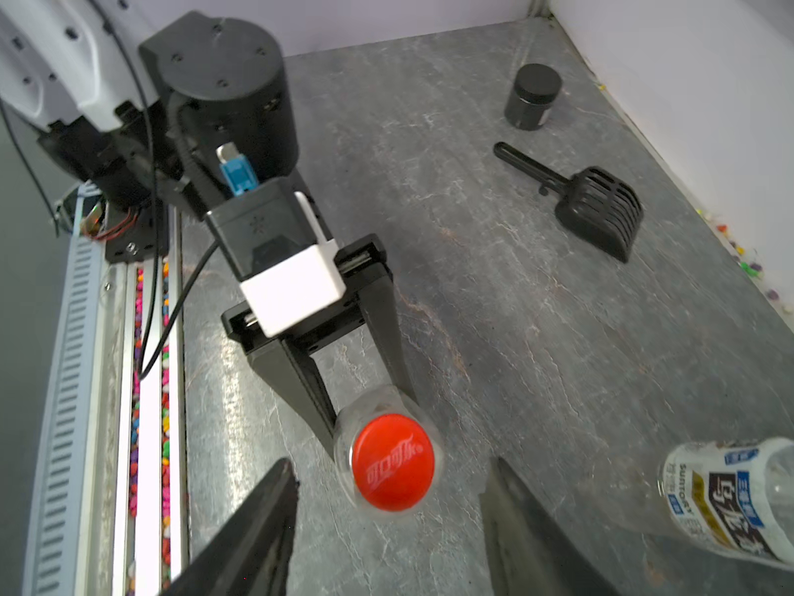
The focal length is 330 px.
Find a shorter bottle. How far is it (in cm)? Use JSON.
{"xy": [763, 501], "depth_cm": 18.0}
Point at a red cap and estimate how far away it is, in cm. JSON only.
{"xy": [393, 454], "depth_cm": 12.0}
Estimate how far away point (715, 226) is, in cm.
47.4
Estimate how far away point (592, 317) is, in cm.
40.3
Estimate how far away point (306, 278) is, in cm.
11.5
